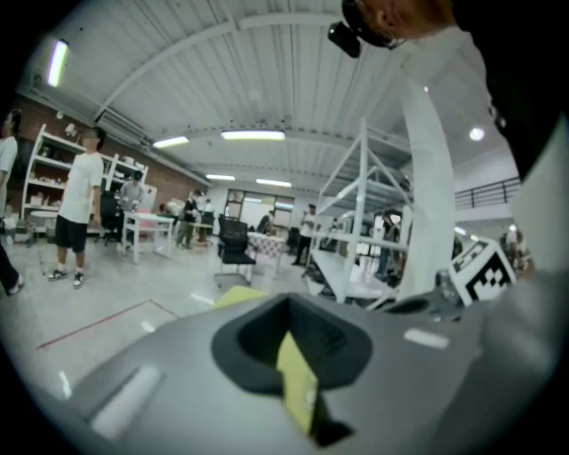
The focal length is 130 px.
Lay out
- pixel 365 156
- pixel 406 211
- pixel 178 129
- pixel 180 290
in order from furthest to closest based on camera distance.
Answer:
pixel 406 211 > pixel 178 129 > pixel 180 290 > pixel 365 156

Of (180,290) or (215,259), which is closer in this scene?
(180,290)

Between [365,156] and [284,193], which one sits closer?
[365,156]

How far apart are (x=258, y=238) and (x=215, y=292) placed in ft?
3.690

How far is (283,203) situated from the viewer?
4728mm

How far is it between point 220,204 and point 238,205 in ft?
2.543

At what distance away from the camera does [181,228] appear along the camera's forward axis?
2.842 meters

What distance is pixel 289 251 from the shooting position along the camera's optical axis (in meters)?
4.904

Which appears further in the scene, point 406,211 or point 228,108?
point 406,211

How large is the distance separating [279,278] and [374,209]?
1962mm

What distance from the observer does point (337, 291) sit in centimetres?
90.8

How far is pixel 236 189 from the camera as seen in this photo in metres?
4.750

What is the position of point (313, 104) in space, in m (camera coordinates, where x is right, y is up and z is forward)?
(0.406, 1.816, 1.544)

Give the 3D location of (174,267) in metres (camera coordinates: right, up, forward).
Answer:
(-1.866, -0.683, 1.829)

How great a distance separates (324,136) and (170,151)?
15.391 feet

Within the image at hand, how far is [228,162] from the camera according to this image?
401.4 centimetres

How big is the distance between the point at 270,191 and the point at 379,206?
3889 mm

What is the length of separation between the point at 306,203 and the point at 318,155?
1.954 m

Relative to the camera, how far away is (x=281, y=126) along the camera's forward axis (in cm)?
216.2

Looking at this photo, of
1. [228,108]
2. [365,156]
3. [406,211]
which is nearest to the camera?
[365,156]

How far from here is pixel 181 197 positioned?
4.106 metres

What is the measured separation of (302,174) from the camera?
162.70 inches

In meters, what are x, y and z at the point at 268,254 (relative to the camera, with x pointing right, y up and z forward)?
(-0.311, -0.479, 2.315)
